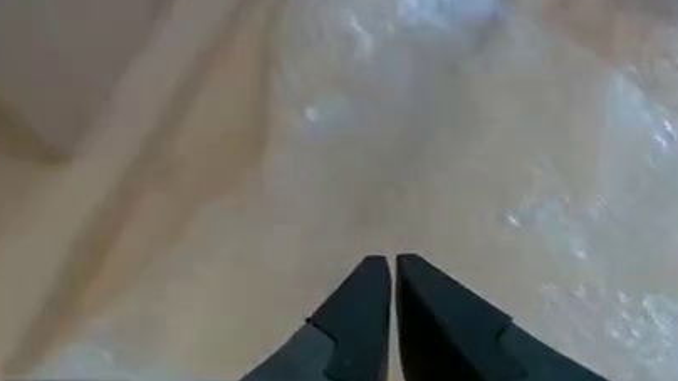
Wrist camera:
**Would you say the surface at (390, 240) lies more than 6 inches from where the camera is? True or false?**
true

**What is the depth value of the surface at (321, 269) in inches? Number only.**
9.6

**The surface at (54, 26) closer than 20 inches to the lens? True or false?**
true

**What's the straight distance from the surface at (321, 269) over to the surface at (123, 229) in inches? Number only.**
3.8

